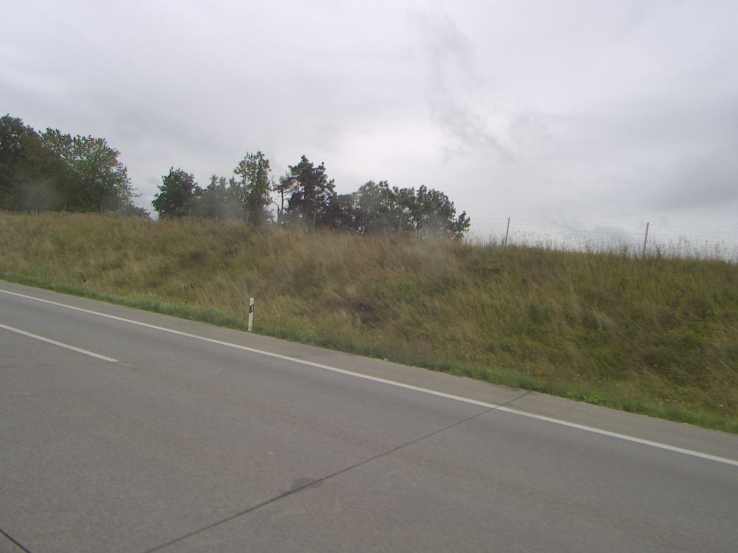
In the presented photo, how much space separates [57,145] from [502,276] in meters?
63.7

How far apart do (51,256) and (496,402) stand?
33.6 meters

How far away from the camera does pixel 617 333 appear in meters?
15.1

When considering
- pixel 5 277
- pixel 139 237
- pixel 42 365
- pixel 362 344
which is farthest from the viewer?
pixel 139 237

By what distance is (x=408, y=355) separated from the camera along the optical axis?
544 inches

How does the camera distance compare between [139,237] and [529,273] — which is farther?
[139,237]

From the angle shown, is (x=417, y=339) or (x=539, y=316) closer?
(x=417, y=339)

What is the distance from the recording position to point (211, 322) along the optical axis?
17.6 m

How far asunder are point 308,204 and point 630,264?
52165 millimetres

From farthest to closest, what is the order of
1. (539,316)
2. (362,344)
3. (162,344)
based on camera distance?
(539,316) → (362,344) → (162,344)

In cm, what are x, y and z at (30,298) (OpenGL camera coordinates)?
(-1175, -72, -1673)

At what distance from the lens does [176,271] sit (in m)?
25.9

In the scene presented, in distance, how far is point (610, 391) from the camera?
11198 mm

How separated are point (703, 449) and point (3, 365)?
32.6ft

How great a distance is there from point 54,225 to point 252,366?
3512 centimetres

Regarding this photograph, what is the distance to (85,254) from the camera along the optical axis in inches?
1239

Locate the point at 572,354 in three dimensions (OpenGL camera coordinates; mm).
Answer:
(6071, -2262, -14812)

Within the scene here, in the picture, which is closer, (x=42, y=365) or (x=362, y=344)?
(x=42, y=365)

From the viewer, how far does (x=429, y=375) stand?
37.4 feet

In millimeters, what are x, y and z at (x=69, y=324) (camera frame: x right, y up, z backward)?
(-7033, -1087, -11315)

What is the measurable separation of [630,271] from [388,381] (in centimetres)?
1196

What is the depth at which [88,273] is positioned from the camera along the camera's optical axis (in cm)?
2841

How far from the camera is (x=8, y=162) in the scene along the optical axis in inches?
3014
